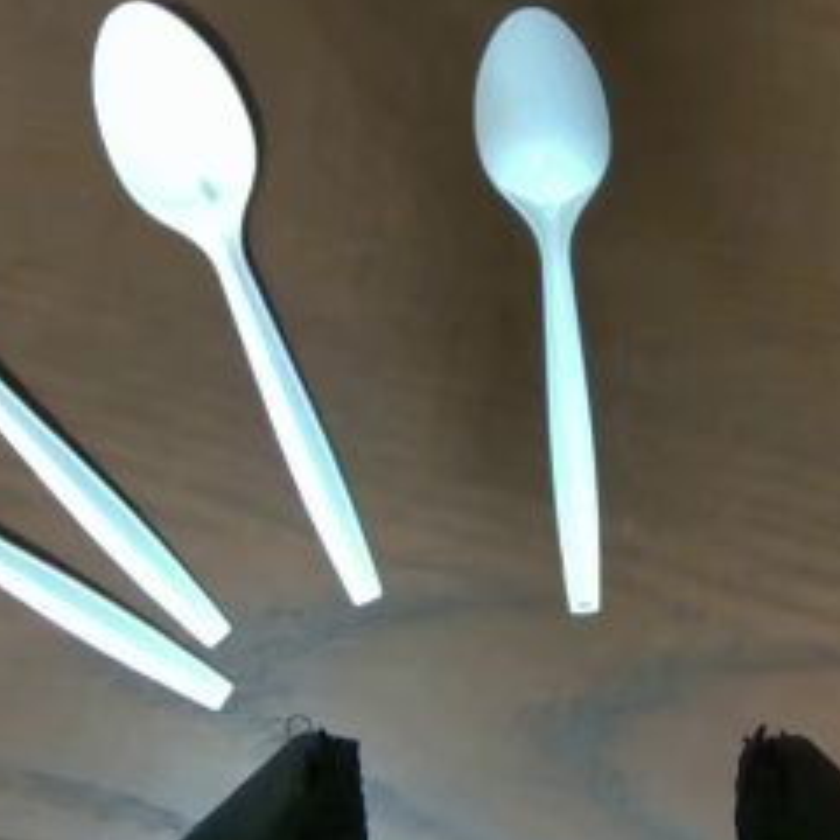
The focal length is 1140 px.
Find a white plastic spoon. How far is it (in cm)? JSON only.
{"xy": [166, 96], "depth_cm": 30.5}
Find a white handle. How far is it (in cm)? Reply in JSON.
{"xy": [89, 617], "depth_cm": 29.3}
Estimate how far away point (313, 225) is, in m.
0.311
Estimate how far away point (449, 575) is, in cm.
30.4
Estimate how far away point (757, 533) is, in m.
0.312
